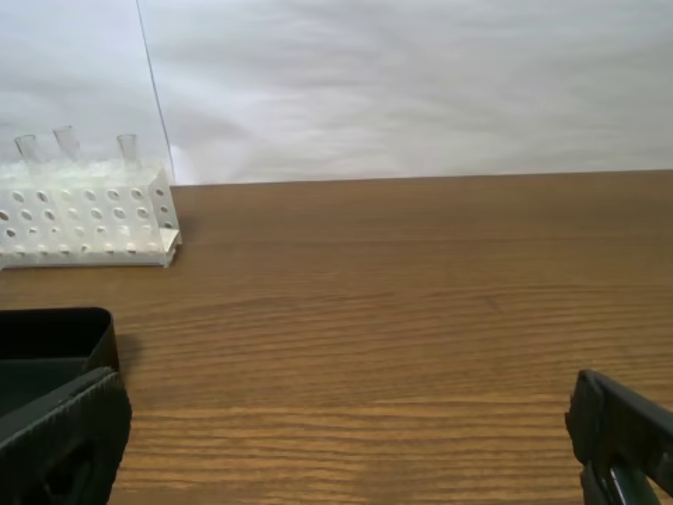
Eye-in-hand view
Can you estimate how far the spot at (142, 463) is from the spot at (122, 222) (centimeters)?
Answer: approx 24.2 centimeters
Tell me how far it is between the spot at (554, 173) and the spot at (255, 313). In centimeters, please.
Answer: approx 47.6 centimeters
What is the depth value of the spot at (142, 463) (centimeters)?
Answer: Roughly 27.3 centimeters from the viewpoint.
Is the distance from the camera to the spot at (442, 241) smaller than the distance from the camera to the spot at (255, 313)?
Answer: No
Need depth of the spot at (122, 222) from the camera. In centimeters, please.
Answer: The spot at (122, 222) sits about 43.9 centimeters away.
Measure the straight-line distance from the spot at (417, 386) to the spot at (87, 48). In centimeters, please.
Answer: That's roughly 52.7 centimeters.
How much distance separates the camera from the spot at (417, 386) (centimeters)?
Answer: I'd estimate 31.6 centimeters.
